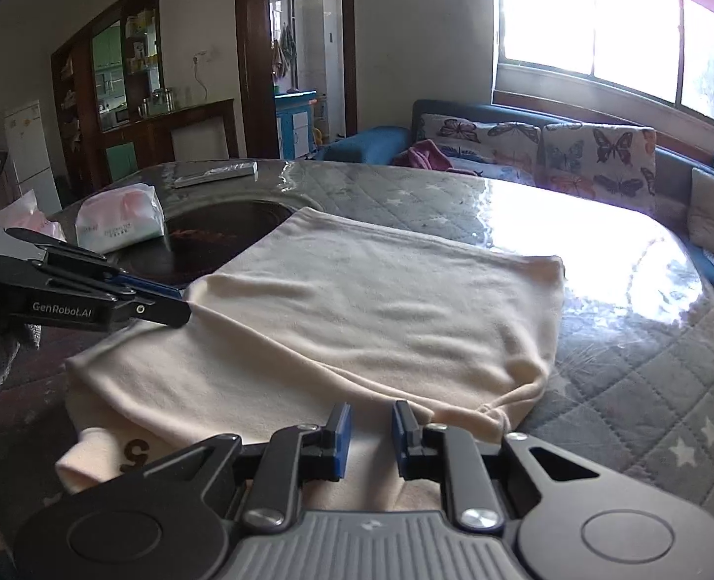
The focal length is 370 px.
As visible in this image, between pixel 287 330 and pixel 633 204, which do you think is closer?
pixel 287 330

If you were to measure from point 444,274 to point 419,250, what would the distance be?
0.157 ft

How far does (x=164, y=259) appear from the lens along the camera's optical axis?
1.216 ft

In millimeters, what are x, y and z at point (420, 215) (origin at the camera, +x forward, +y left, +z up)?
(418, -73, 87)

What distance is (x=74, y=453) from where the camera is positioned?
12.8 cm

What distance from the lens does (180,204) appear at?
53.2 cm

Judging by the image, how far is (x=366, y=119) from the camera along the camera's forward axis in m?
2.009

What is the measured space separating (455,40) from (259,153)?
1.582 meters

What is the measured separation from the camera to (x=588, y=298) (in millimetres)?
272

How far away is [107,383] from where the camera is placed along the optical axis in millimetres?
174

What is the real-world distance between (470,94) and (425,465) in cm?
206.3

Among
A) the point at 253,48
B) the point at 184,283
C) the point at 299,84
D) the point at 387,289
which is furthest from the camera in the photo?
the point at 299,84

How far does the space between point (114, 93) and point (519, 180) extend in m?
4.607

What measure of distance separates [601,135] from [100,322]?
1.916 metres

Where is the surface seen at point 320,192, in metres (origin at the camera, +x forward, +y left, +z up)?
(0.508, 0.053, 0.139)

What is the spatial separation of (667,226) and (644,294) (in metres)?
1.679

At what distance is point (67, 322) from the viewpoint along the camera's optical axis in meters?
0.143

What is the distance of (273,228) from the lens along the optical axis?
0.411m

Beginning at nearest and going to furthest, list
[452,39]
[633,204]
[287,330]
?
[287,330] < [633,204] < [452,39]

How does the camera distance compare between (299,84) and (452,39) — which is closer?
(452,39)

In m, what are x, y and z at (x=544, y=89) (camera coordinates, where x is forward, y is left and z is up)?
(1.970, -1.227, 1.383)

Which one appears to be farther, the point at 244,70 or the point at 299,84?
the point at 299,84

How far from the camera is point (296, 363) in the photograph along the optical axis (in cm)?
20.0
